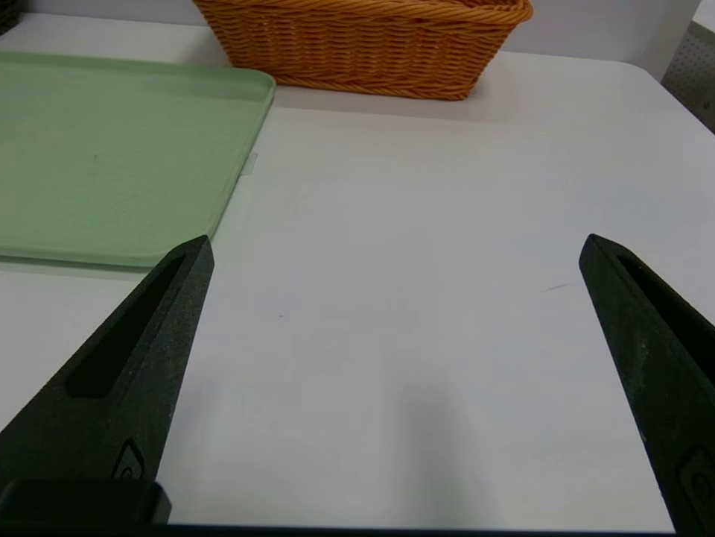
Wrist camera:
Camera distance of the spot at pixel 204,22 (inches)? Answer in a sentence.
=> In this image, the depth of the spot at pixel 204,22 is roughly 22.5 inches.
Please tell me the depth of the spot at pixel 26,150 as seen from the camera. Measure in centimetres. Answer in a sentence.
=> The estimated depth of the spot at pixel 26,150 from the camera is 33.4 centimetres.
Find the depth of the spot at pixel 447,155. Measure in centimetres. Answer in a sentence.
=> Seen from the camera, the spot at pixel 447,155 lies at a depth of 37.9 centimetres.
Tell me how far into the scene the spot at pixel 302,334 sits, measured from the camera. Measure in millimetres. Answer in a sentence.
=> Relative to the camera, the spot at pixel 302,334 sits at a depth of 234 millimetres.
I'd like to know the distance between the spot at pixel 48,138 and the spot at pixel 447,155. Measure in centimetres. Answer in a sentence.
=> The actual distance between the spot at pixel 48,138 and the spot at pixel 447,155 is close to 29.7 centimetres.
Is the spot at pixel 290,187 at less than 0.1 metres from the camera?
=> No.
